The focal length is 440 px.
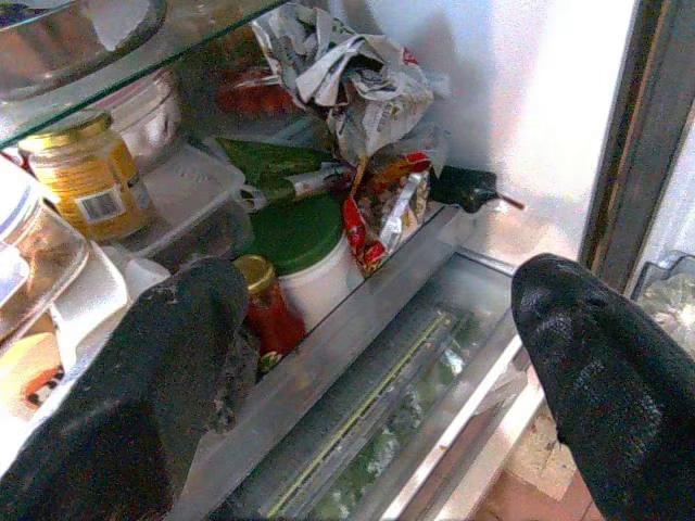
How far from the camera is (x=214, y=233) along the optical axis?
373 mm

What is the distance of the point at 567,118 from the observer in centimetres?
37.5

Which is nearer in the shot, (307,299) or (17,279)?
(17,279)

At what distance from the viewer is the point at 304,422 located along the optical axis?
0.478 meters

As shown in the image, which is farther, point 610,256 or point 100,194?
point 610,256

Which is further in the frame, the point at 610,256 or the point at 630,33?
the point at 610,256

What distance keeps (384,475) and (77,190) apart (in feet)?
1.203

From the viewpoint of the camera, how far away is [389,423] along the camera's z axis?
47.1 cm

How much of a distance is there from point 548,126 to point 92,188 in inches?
14.68

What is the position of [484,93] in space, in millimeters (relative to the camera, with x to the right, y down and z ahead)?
(126, -151, 412)

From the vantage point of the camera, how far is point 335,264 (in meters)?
0.418

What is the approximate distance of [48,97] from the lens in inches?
8.93

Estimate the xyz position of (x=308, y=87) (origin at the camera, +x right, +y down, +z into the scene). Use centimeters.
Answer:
(-3.4, -15.1, 39.9)

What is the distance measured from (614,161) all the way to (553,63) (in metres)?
0.097

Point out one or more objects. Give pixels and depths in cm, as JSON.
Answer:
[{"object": "green-lidded jar", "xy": [310, 244], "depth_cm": 40.1}]

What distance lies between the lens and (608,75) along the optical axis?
1.087 feet

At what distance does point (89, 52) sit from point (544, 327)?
0.784 feet

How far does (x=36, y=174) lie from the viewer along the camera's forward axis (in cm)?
30.7
